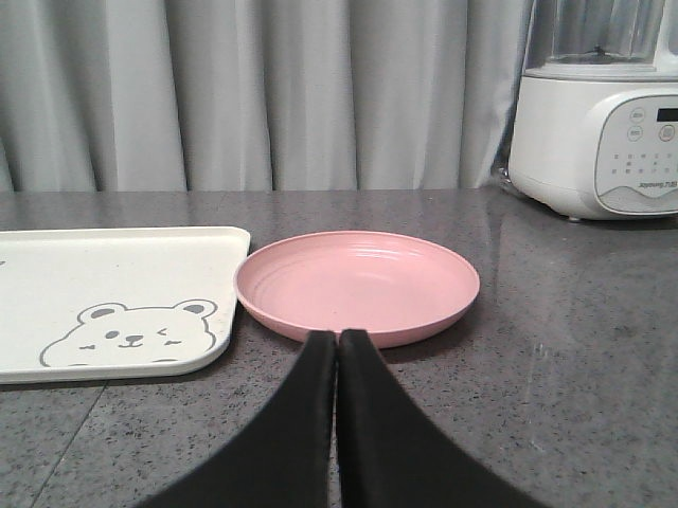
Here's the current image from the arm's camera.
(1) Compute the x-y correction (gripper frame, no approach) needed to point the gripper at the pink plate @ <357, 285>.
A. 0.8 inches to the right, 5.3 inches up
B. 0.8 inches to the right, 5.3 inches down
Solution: B.
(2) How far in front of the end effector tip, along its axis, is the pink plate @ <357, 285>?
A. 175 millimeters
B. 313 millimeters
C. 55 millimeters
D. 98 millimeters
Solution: B.
